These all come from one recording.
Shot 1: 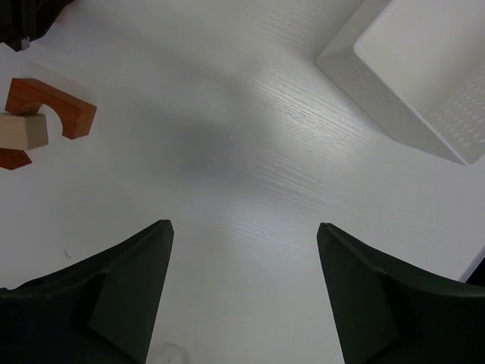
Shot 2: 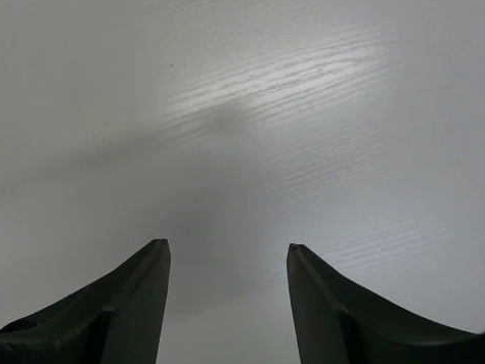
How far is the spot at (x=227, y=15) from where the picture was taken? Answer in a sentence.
Relative to the camera, the spot at (x=227, y=15) sits at a depth of 278 mm.

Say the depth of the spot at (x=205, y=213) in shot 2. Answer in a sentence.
From where the picture was taken, the spot at (x=205, y=213) in shot 2 is about 300 mm away.

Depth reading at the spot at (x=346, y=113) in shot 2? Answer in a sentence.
From where the picture was taken, the spot at (x=346, y=113) in shot 2 is about 292 mm away.

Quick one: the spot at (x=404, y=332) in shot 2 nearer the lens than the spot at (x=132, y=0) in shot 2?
yes

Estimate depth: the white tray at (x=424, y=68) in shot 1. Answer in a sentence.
Along the camera's viewing axis, the white tray at (x=424, y=68) in shot 1 is 276 mm out.

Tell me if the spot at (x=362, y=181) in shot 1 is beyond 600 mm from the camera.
no

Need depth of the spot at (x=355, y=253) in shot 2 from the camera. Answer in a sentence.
The range from the camera to the spot at (x=355, y=253) in shot 2 is 309 mm.

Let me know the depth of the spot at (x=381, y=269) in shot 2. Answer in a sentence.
The spot at (x=381, y=269) in shot 2 lies at roughly 312 mm from the camera.

